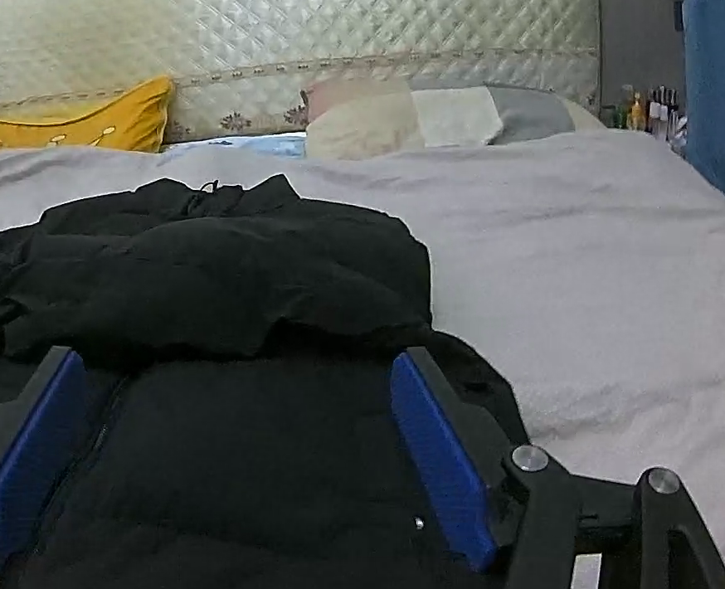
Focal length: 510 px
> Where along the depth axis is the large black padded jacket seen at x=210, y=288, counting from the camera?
~37.0cm
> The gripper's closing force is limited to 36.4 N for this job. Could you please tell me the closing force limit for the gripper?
The closing force limit is 36.4 N.
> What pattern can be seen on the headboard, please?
It has a quilted diamond pattern.
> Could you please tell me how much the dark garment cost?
The photo can't show that.
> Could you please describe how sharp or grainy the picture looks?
The picture looks somewhat soft and grainy, with little fine detail.
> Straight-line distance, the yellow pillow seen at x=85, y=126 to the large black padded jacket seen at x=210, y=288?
~93.6cm
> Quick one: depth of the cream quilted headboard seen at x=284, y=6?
~108.4cm
